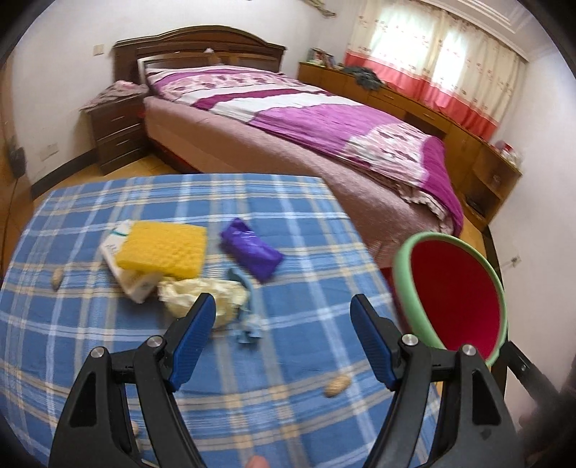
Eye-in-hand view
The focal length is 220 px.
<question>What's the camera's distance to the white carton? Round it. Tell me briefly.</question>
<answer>16 cm or so.</answer>
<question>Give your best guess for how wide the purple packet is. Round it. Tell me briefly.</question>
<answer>Just about 3 cm.</answer>
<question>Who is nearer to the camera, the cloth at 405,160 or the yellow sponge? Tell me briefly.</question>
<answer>The yellow sponge.</answer>
